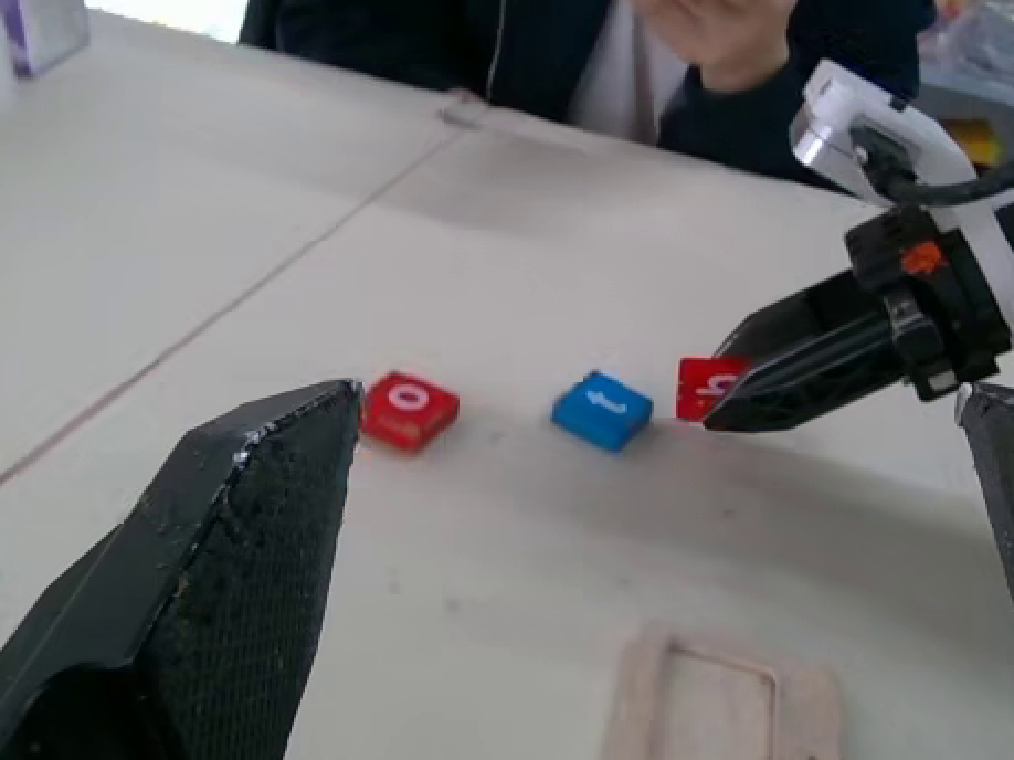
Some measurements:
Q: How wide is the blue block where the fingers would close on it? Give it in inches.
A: 1.2 in
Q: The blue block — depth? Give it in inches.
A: 12.9 in
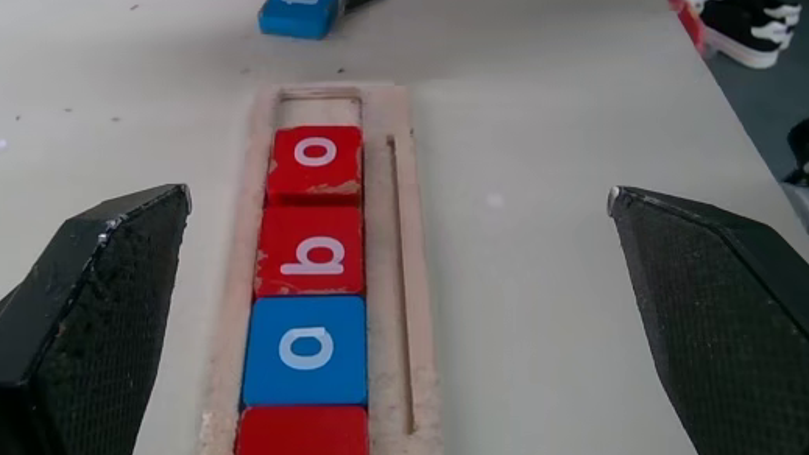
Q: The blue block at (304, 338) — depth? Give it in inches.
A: 6.3 in
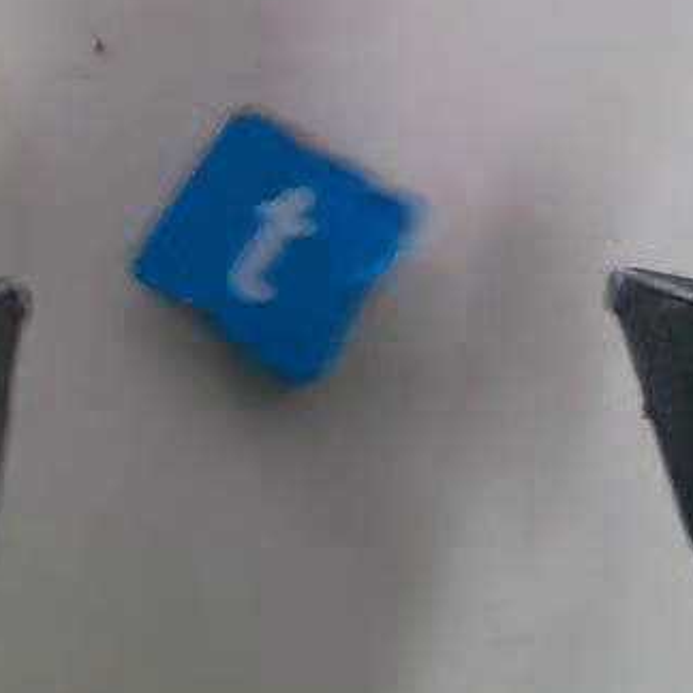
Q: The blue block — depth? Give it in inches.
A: 4.6 in
